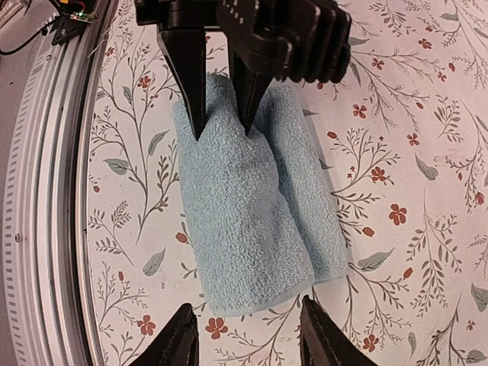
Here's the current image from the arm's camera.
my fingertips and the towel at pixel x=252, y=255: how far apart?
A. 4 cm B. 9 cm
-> A.
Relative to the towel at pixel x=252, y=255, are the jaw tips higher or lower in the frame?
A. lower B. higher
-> A.
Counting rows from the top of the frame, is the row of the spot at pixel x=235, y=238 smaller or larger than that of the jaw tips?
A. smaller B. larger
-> A.
